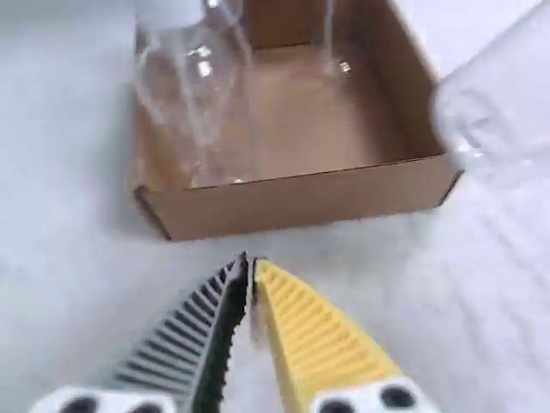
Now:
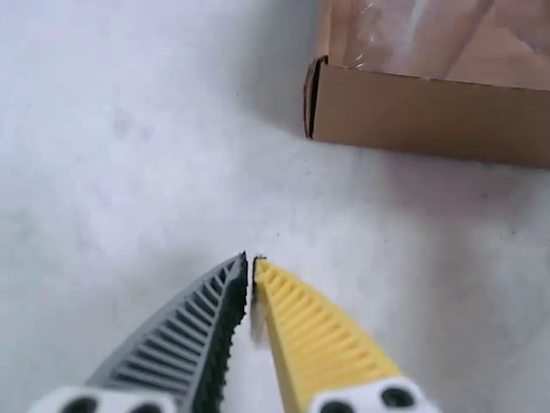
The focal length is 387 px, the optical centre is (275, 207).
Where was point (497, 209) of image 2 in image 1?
[337, 262]
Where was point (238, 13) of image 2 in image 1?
[94, 140]
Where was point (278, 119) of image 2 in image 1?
[142, 229]
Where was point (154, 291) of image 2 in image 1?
out of view
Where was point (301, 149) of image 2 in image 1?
[166, 252]
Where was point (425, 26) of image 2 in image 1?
[256, 119]
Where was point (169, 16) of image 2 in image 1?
[29, 157]
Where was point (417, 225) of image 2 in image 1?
hidden
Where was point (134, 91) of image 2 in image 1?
[2, 236]
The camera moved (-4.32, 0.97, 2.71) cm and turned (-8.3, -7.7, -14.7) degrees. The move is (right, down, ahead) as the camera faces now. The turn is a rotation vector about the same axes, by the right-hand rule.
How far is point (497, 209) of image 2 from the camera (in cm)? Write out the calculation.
Match in image 1: (337, 262)
Lens distortion: small
Corrected for the turn = (337, 262) rotated by (8.3, 7.7, 14.7) degrees = (381, 228)
Shift in x = 381 − 497 = -116 px
Pixels from centre = 381 − 275 = 106 px
Depth = (focal length × move right − pixels from centre × move ahead) ÷ shift = (387 × (-4.32) − 106 × 2.71) ÷ (-116) = (-1671.84 − 287.26) ÷ (-116) = -1959.1 ÷ (-116) = 16.9 cm
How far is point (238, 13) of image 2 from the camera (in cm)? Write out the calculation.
Match in image 1: (94, 140)
Lens distortion: small
Corrected for the turn = (94, 140) rotated by (8.3, 7.7, 14.7) degrees = (177, 48)
Shift in x = 177 − 238 = -61 px
Pixels from centre = 177 − 275 = -98 px
Depth = (focal length × move right − pixels from centre × move ahead) ÷ shift = (387 × (-4.32) − (-98) × 2.71) ÷ (-61) = (-1671.84 − (-265.58)) ÷ (-61) = -1406.26 ÷ (-61) = 23.1 cm
